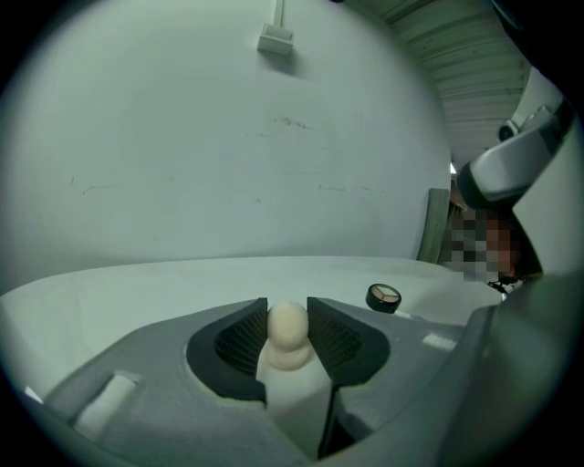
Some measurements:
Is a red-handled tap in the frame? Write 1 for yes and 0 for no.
0
What's the range from the camera to the beige gourd-shaped makeup sponge? (Unit: mm)
Looks like 98 millimetres.
Find the depth of pixel (x=226, y=252). (Unit: mm)
It's roughly 284 millimetres from the lens.
